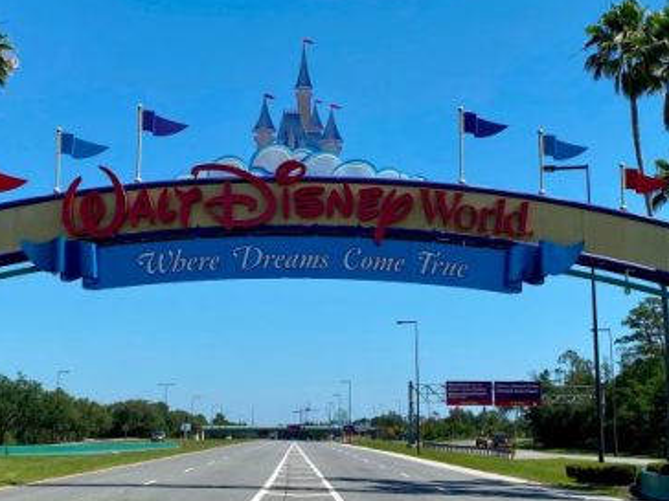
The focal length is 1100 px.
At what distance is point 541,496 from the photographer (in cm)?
3145

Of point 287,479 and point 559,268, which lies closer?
point 559,268

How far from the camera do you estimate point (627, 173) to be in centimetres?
3396

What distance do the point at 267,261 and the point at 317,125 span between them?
8.04 meters

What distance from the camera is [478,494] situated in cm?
3128

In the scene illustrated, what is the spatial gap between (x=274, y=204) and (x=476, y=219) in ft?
19.3

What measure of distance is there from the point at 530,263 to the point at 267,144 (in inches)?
445

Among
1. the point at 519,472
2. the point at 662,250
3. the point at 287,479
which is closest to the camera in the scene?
the point at 662,250

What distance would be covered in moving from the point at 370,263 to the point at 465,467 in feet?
92.4

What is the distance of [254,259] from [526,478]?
61.4ft

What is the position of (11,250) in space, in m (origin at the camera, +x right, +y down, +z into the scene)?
(-9.33, 0.00, 31.58)

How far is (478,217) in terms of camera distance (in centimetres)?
3201

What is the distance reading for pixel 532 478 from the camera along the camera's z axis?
45238 millimetres

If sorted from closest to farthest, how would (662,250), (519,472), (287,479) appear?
(662,250)
(287,479)
(519,472)

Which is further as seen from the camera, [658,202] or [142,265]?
[658,202]

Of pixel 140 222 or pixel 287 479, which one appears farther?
pixel 287 479

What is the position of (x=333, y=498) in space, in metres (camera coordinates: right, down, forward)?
(-0.03, 6.23, 27.87)

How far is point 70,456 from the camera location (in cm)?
7339

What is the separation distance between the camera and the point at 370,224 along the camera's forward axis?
3202cm

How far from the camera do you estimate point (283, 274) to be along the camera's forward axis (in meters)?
32.6

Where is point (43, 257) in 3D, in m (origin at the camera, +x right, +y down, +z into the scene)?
(-8.39, 0.21, 31.50)

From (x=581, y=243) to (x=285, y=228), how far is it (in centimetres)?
852

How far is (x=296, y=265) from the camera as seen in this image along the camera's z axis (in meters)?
32.6
